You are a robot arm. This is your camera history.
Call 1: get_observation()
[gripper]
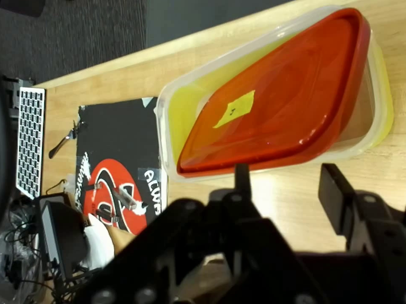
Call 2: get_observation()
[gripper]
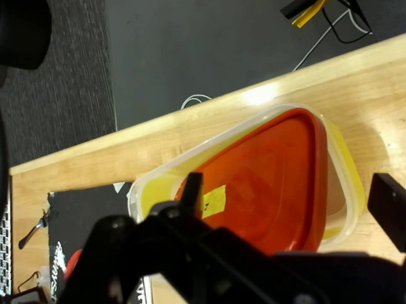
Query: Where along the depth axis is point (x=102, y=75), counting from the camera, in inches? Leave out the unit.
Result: 90.6
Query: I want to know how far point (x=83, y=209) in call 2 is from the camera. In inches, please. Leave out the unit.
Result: 21.5
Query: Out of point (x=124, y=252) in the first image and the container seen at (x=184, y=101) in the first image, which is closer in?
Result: point (x=124, y=252) in the first image
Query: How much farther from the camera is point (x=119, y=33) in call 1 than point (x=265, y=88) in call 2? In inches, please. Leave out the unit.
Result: 82.4
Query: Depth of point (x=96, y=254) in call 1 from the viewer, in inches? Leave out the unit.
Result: 23.8
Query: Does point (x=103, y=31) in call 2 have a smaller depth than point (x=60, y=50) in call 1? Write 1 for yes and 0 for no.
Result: 1
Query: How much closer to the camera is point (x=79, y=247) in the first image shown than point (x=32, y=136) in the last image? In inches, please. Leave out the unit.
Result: 97.5
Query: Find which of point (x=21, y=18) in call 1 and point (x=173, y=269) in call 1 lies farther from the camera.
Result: point (x=21, y=18) in call 1
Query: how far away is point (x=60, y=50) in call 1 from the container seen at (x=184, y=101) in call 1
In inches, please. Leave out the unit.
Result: 128.7
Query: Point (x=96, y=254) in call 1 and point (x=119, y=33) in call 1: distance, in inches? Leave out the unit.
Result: 85.0
